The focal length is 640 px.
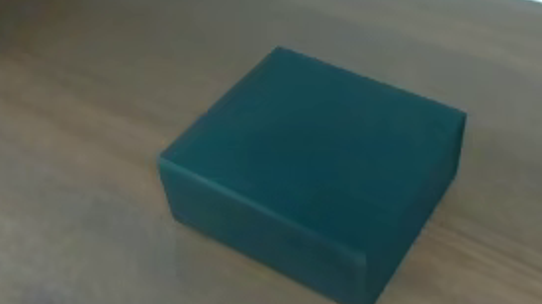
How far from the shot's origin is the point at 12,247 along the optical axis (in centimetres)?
60.7

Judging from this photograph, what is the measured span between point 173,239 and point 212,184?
97 mm

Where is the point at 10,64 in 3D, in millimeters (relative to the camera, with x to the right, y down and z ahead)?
(-314, -107, 811)

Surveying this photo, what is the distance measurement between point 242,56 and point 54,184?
0.865 feet

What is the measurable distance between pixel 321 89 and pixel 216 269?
0.187 metres

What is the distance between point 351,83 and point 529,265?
0.226m

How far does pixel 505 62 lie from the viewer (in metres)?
0.729

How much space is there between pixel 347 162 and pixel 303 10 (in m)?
0.370

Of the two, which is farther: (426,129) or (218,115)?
(218,115)

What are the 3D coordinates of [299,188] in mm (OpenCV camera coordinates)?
(24, 29, 509)

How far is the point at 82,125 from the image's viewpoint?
0.718 m

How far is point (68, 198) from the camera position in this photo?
644 mm

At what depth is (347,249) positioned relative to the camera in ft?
1.529

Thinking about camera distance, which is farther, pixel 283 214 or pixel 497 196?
pixel 497 196

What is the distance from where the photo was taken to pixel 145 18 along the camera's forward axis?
2.817 ft

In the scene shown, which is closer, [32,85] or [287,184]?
[287,184]

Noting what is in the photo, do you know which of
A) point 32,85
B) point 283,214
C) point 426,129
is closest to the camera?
point 283,214

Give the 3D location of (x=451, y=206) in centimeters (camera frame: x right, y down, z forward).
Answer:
(17.0, 5.1, 58.8)

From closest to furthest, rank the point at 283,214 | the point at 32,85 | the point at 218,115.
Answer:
the point at 283,214 → the point at 218,115 → the point at 32,85

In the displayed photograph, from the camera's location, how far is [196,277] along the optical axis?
0.563m

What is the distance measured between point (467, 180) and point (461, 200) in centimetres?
2.7

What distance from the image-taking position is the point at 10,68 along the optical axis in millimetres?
804

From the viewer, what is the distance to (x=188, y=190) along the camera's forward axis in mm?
548
